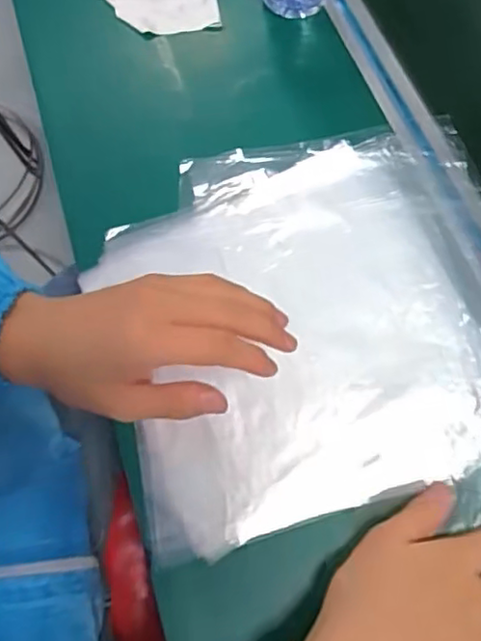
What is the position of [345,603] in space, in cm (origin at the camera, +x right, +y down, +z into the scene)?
(6.4, 15.6, 40.7)

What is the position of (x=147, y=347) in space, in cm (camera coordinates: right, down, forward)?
(-5.0, 1.0, 36.4)

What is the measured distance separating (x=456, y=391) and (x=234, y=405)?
0.163m

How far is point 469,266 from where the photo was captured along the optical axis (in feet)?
1.616

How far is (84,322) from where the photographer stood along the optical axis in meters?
0.383

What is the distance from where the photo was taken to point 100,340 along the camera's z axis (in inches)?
14.48

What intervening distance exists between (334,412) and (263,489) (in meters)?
0.071

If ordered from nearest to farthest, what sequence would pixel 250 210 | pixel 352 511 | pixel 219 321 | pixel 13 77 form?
pixel 219 321, pixel 352 511, pixel 250 210, pixel 13 77

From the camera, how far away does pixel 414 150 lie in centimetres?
51.8

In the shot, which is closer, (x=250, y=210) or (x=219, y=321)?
(x=219, y=321)

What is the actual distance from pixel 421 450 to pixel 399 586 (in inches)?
3.53

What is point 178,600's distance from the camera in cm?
45.4

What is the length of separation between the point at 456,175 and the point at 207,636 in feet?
1.245

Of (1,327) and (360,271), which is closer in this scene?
(1,327)

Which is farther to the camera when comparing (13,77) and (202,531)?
(13,77)

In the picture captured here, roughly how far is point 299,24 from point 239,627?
502 millimetres

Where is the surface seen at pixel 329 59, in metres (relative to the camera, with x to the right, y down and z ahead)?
(0.089, -0.260, 0.569)

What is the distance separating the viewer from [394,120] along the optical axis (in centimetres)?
52.8

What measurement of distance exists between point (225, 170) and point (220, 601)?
310 mm

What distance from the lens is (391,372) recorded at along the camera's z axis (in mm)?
474

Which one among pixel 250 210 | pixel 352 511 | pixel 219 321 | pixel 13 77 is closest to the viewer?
pixel 219 321

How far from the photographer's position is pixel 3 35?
60.85 inches

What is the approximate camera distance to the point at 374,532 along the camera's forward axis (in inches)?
17.23
